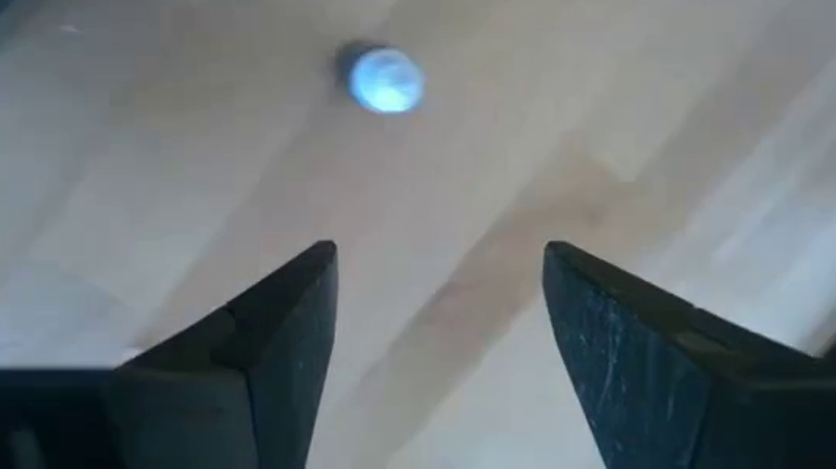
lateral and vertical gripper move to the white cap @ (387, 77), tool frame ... left 1.0 cm and up 3.2 cm
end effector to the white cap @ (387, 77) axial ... 7.0 cm
